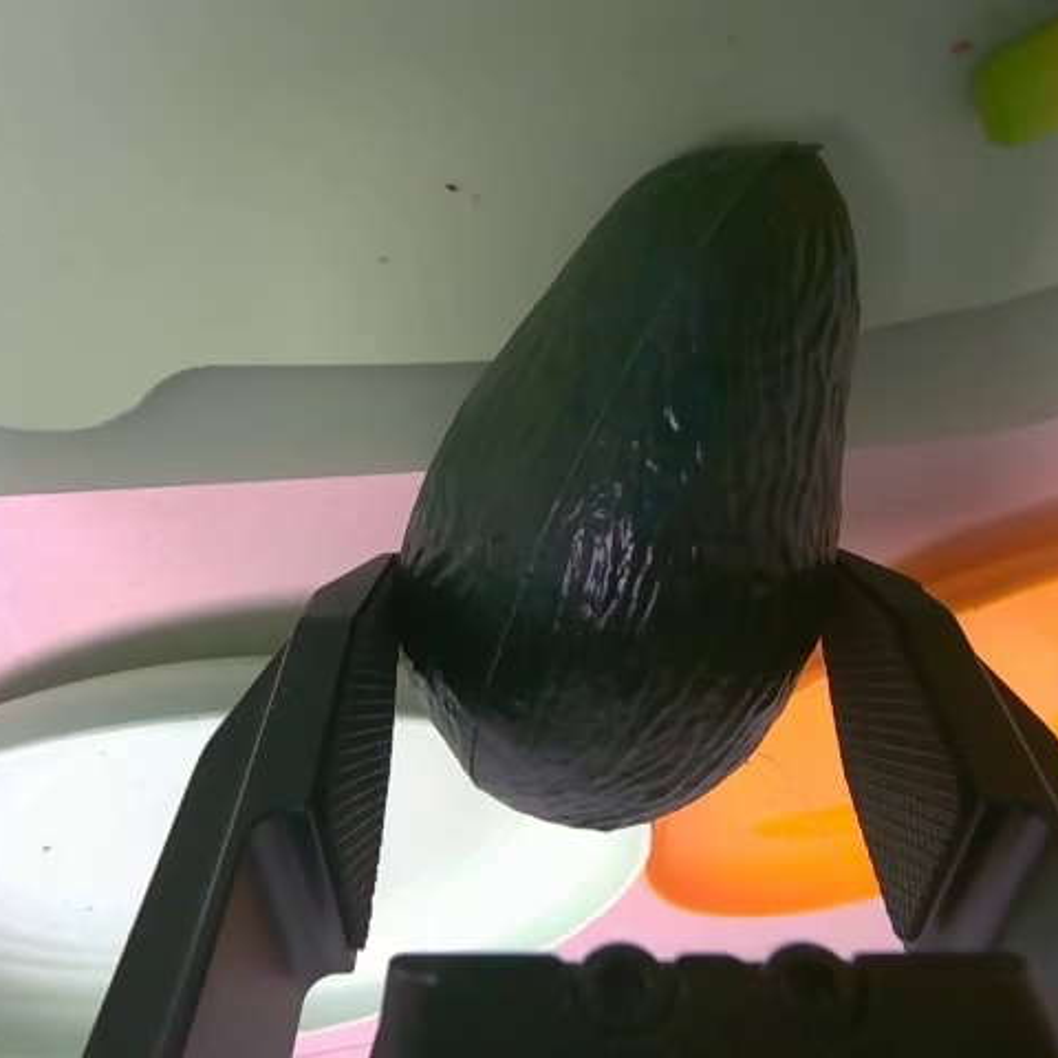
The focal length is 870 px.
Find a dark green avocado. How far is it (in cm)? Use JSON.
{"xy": [618, 560], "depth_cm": 10.0}
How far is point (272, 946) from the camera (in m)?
0.080
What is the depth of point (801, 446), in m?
0.104
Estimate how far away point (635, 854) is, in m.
0.231
